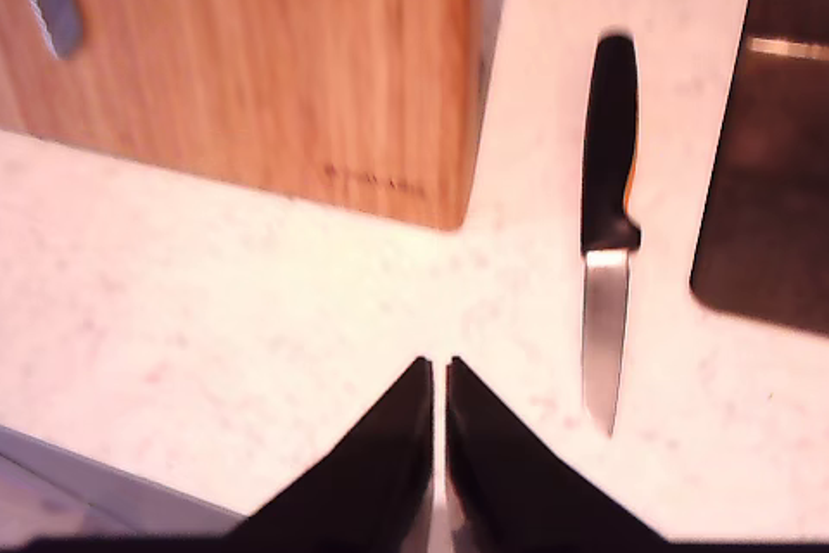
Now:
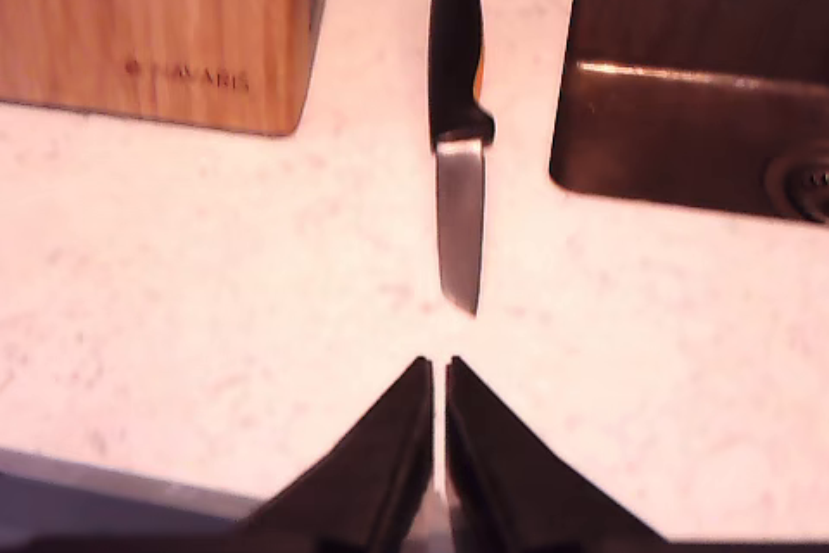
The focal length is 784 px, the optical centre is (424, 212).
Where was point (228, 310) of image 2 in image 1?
hidden
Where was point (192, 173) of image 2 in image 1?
[377, 265]
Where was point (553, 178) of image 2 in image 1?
[693, 291]
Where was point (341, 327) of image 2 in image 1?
hidden
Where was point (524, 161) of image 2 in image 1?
[666, 270]
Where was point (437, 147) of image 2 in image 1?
[586, 254]
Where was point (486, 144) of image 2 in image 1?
[631, 253]
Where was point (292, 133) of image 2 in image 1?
[459, 228]
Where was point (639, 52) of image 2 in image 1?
[815, 34]
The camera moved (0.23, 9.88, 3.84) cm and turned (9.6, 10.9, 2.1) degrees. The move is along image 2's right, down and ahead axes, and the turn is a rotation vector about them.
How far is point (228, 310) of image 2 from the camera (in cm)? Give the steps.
Same point in image 1: hidden, so can't triangulate
Depth ≈ 25.0 cm
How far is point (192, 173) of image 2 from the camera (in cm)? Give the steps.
Same point in image 1: (377, 265)
Lens distortion: small
With the camera's turn undone = (377, 265) rotated by (-9.6, -10.9, -2.1) degrees = (225, 409)
Parallax in y = 409 - 173 = 236 px
Pixels from centre = 409 - 212 = 197 px
Depth = (focal length * move down - pixels from centre * move ahead) / parallax = (784 * 9.88 - 197 * 3.84) / 236 = (7745.92 - 756.48) / 236 = 6989.44 / 236 = 29.6 cm
